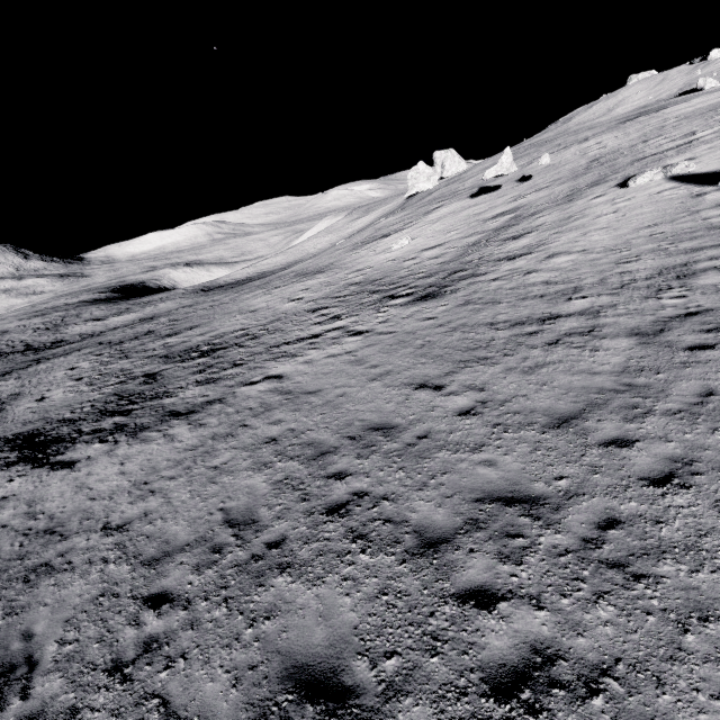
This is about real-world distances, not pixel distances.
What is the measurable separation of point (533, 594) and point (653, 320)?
9179 millimetres

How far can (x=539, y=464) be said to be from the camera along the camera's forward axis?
7055mm

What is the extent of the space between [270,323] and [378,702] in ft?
75.3

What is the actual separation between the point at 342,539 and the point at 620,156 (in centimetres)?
3471

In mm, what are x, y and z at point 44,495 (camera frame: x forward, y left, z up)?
(11680, 10238, -4398)

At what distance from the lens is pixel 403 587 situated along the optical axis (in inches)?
220

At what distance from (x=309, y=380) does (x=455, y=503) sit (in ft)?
28.4

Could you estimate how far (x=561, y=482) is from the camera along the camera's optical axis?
6.52 metres

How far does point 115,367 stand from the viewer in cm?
2664

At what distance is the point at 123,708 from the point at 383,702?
384 centimetres

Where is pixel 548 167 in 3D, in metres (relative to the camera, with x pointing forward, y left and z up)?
(36.00, -18.84, 19.29)

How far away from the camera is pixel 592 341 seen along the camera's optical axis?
1044 centimetres

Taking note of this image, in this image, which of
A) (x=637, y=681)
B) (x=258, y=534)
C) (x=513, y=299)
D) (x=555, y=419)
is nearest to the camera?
(x=637, y=681)

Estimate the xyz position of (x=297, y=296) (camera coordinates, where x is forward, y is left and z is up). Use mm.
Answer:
(30922, 5363, 5460)

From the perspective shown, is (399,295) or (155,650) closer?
(155,650)

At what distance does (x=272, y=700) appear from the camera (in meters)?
4.73

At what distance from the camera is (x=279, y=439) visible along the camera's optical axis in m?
10.9

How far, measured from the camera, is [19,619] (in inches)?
284

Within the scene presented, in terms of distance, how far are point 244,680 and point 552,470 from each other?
19.8ft

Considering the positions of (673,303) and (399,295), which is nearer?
(673,303)

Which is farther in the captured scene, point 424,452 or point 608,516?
point 424,452

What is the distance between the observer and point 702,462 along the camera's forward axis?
19.6ft

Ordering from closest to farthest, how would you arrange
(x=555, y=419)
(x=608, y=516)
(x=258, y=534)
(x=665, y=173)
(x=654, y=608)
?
(x=654, y=608)
(x=608, y=516)
(x=258, y=534)
(x=555, y=419)
(x=665, y=173)
